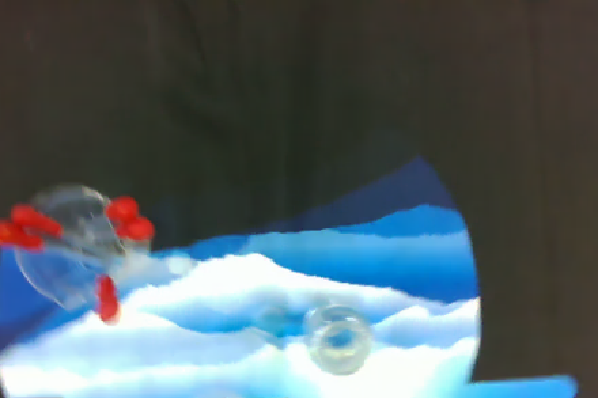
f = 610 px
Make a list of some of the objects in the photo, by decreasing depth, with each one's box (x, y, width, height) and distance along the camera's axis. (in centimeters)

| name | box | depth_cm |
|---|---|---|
| clear plastic cup | [304, 304, 70, 71] | 42.6 |
| red-tipped clear plastic object | [14, 185, 121, 125] | 41.1 |

